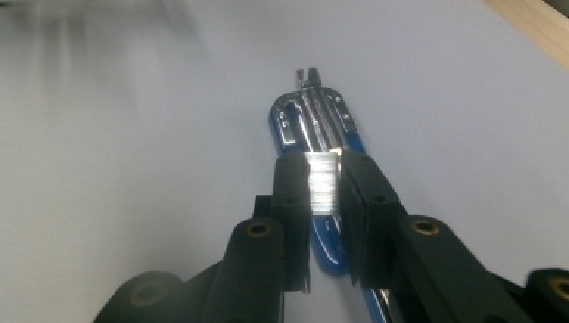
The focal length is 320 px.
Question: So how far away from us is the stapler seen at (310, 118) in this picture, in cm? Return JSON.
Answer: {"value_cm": 20.8}

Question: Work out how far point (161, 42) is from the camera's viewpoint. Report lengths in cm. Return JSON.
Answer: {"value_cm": 30.4}

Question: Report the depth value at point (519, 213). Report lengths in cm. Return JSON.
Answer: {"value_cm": 19.6}

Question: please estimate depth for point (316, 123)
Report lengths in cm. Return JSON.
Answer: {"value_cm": 20.4}

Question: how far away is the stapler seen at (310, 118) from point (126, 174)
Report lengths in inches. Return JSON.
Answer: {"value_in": 5.2}

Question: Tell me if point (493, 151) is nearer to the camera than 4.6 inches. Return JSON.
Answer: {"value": false}

